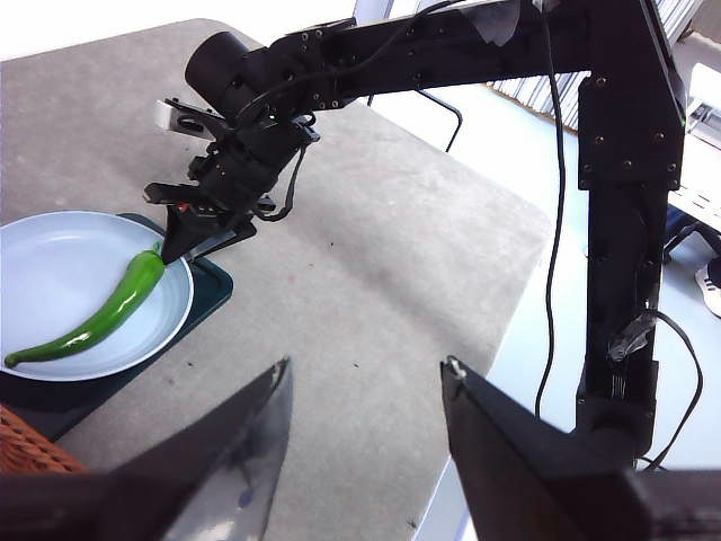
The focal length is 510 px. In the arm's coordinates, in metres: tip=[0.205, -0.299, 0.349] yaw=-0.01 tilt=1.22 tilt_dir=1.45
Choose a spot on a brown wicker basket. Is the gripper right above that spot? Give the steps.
Brown wicker basket: pixel (17, 452)
Going straight down, the gripper lands: below the picture
Error right in the picture ≈ -0.173 m
Error up in the picture ≈ 0.111 m
Picture right, in the arm's axes = (cos(yaw), sin(yaw)) = (cos(-0.01), sin(-0.01)) = (1.000, -0.010)
Picture up, in the arm's axes = (-sin(yaw), cos(yaw)) = (0.010, 1.000)
Move = error right × picture right + error up × picture up = -0.173 × (1.000, -0.010) + 0.111 × (0.010, 1.000) = (-0.172, 0.113) m
New position = tip + move = (0.205, -0.299) + (-0.172, 0.113) = (0.033, -0.186) m
Distance to move = √((-0.172)² + 0.113²) = 0.206 m
Lined up (within 0.02 m)? 0.206 ≥ 0.02, so no
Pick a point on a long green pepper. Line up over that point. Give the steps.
Long green pepper: pixel (103, 317)
Going straight down, the gripper lands: below the picture
Error right in the picture ≈ -0.169 m
Error up in the picture ≈ 0.254 m
Picture right, in the arm's axes = (cos(yaw), sin(yaw)) = (cos(-0.01), sin(-0.01)) = (1.000, -0.010)
Picture up, in the arm's axes = (-sin(yaw), cos(yaw)) = (0.010, 1.000)
Move = error right × picture right + error up × picture up = -0.169 × (1.000, -0.010) + 0.254 × (0.010, 1.000) = (-0.166, 0.256) m
New position = tip + move = (0.205, -0.299) + (-0.166, 0.256) = (0.039, -0.043) m
Distance to move = √((-0.166)² + 0.256²) = 0.305 m
Lined up before the move (within 0.02 m)? 0.305 ≥ 0.02, so no
